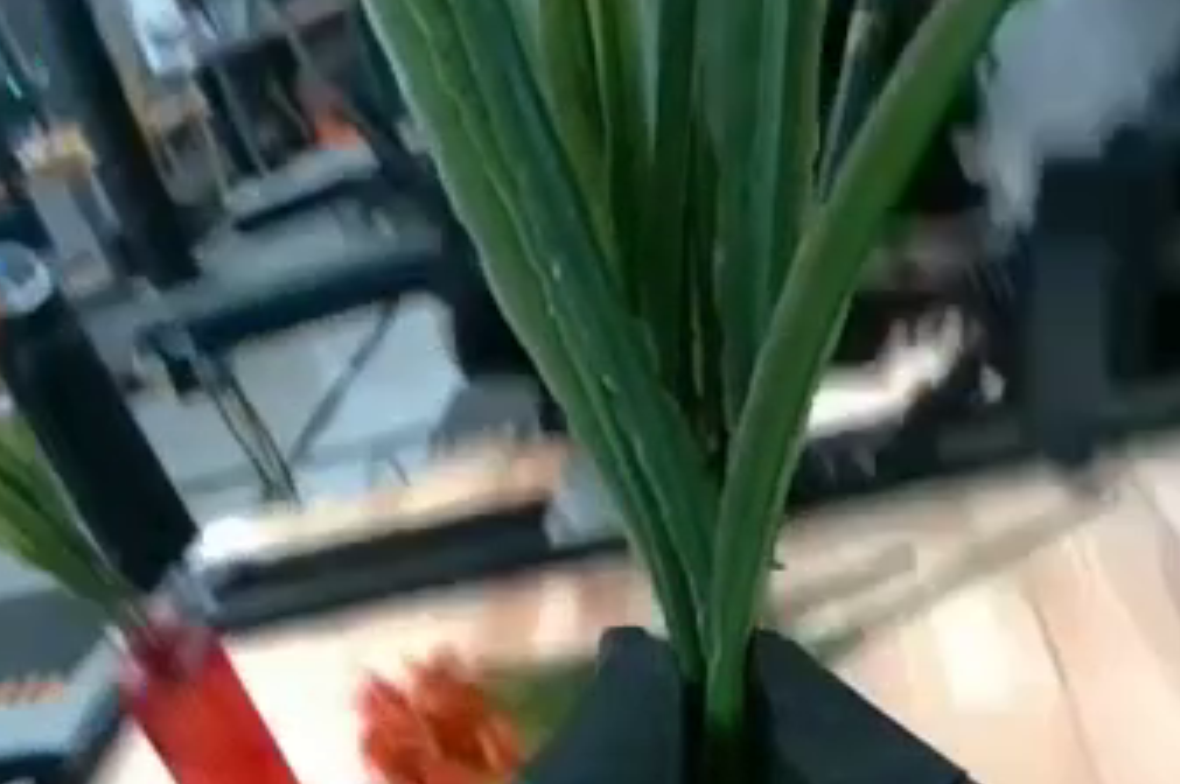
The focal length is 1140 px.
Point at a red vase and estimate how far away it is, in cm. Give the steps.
Location: (194, 712)
Opposite edges: (162, 761), (257, 708)
Apparent size = sqrt((257 - 162)**2 + (761 - 708)**2) = 109 px
Physical size ~ 5.0 cm
Depth = focal length * physical size / apparent size = 1140 * 5.0 / 109 = 52.3 cm
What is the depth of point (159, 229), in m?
1.067
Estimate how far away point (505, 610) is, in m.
0.702
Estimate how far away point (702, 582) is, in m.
0.097
